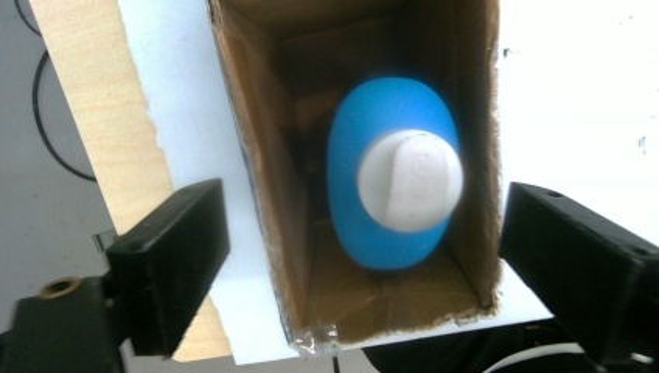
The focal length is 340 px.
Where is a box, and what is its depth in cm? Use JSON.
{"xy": [305, 47], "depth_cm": 26.7}
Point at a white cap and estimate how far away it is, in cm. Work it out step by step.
Location: (411, 168)
Edges: (358, 181), (462, 181)
Apparent size = 462 − 358 = 104 px
Real size ≈ 3.2 cm
Distance = focal length × real size ÷ apparent size = 340 × 3.2 ÷ 104 = 10.5 cm
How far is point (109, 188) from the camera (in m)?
0.33
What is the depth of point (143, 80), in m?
0.28
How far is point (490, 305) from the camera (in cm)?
14.7
